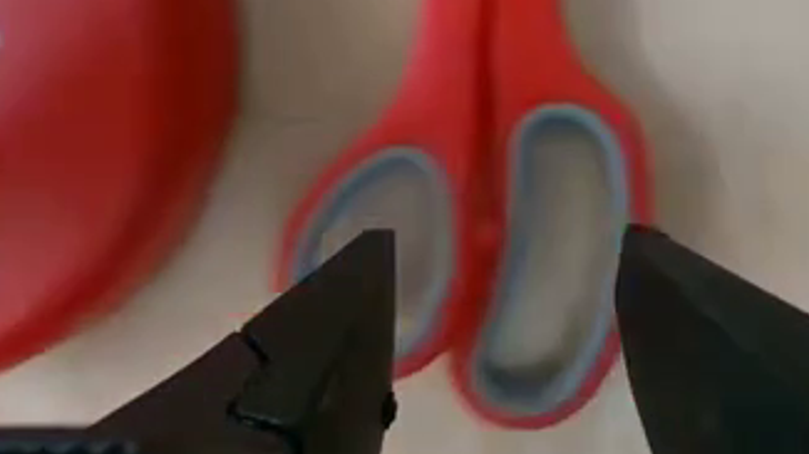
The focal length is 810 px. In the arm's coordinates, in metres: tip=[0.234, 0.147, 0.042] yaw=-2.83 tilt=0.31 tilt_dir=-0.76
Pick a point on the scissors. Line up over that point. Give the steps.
Scissors: pixel (500, 88)
Going straight down, the gripper lands at: (537, 211)
Gap right in the picture ≈ -0.007 m
Gap up in the picture ≈ 0.024 m
Picture right, in the arm's axes = (cos(yaw), sin(yaw)) = (cos(-2.83), sin(-2.83)) = (-0.952, -0.307)
Picture up, in the arm's axes = (-sin(yaw), cos(yaw)) = (0.307, -0.952)
Move = gap right · picture right + gap up · picture up = -0.007 · (-0.952, -0.307) + 0.024 · (0.307, -0.952) = (0.014, -0.021) m
Goal = tip + move = (0.234, 0.147) + (0.014, -0.021) = (0.248, 0.126) m
Length of the move = √(0.014² + (-0.021)²) = 0.025 m
Lined up before moving (within 0.02 m)? 0.025 ≥ 0.02, so no
